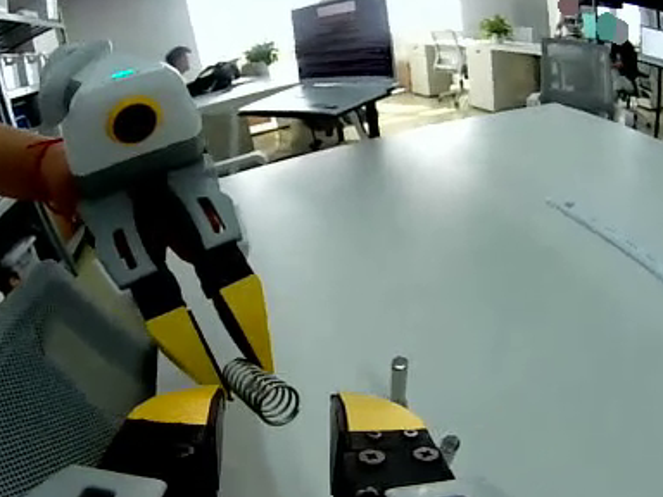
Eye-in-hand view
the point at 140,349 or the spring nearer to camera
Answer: The spring
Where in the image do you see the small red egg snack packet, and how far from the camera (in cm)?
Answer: This image doesn't seem to have a small red egg snack packet in it.
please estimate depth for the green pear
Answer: I can't answer that: there isn't a green pear in the photo.
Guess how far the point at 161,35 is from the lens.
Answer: 326.3 centimeters
